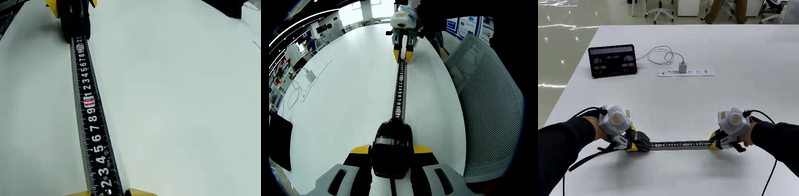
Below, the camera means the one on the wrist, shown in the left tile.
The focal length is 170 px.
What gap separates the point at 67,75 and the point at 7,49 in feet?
0.567

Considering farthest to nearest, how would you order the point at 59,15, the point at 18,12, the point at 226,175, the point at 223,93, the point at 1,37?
the point at 18,12
the point at 1,37
the point at 59,15
the point at 223,93
the point at 226,175

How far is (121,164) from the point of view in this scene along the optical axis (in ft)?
0.439

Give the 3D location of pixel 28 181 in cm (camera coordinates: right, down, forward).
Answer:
(-9.0, 7.5, 11.4)

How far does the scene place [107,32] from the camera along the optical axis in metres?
0.262

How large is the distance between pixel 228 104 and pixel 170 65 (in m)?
0.093

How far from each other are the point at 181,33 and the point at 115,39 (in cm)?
12.1

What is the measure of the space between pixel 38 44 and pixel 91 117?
0.188m

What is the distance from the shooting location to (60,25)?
0.284 metres

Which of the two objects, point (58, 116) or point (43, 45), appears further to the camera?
point (43, 45)

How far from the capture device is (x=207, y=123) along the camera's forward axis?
0.164 m

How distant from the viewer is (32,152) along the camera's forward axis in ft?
0.434

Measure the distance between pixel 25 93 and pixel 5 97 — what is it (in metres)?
0.031

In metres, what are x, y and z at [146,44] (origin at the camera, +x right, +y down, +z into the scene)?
(0.025, -0.081, 0.243)

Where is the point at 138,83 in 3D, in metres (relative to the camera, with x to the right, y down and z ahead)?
(0.009, -0.017, 0.192)

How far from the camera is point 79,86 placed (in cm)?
17.3

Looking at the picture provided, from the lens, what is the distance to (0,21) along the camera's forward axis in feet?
3.502

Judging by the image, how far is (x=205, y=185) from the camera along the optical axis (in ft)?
0.408

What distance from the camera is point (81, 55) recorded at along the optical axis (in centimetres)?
20.5

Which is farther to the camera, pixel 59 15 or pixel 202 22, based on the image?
pixel 202 22

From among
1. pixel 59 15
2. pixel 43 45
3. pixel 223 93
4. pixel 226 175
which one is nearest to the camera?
pixel 226 175

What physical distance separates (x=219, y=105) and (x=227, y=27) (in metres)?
0.270
